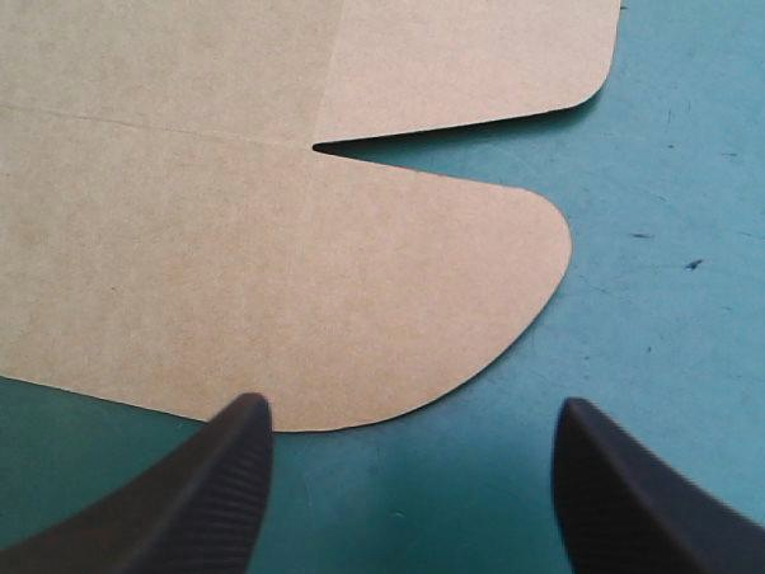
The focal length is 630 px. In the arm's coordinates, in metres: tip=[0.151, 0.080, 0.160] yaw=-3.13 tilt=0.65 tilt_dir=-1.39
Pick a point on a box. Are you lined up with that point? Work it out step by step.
Box: pixel (256, 254)
Spot straight below the gripper: (438, 447)
Gap right in the picture ~ -0.064 m
Gap up in the picture ~ 0.065 m
Picture right, in the arm's axes = (cos(yaw), sin(yaw)) = (cos(-3.13), sin(-3.13)) = (-1.000, -0.012)
Picture up, in the arm's axes = (-sin(yaw), cos(yaw)) = (0.012, -1.000)
Move = gap right * picture right + gap up * picture up = -0.064 * (-1.000, -0.012) + 0.065 * (0.012, -1.000) = (0.065, -0.064) m
Goal = tip + move = (0.151, 0.080) + (0.065, -0.064) = (0.216, 0.016) m
Distance to move = sqrt(0.065**2 + (-0.064)**2) = 0.091 m
Lined up (within 0.02 m)? 0.091 >= 0.02, so no
